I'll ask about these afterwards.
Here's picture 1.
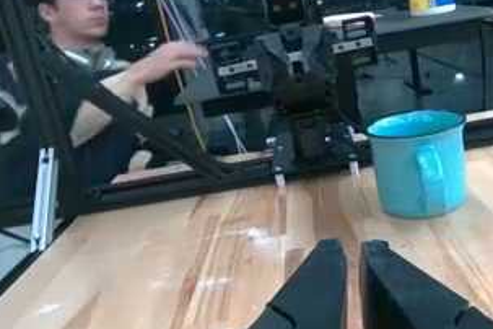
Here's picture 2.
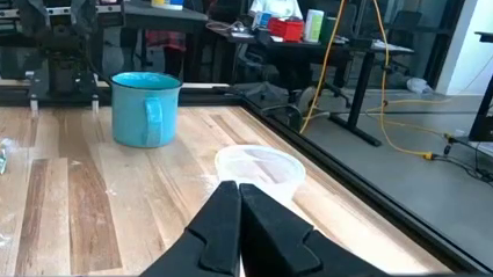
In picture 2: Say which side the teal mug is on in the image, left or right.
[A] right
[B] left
B

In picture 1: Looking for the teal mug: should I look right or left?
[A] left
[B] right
B

